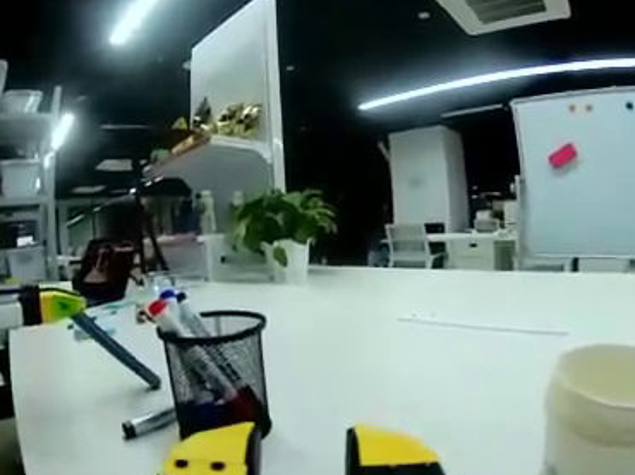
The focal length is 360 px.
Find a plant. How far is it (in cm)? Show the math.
Position in the image: (273, 218)
Edge pixels: (245, 247), (320, 196)
Size in pixels = √((320 - 245)² + (247 - 196)²) = 91 px
Real size ≈ 30.5 cm
Distance = focal length × real size / size in pixels = 360 × 30.5 / 91 = 120.7 cm
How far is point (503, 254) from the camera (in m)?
3.088
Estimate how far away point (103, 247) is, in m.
1.108
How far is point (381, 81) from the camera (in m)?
3.971
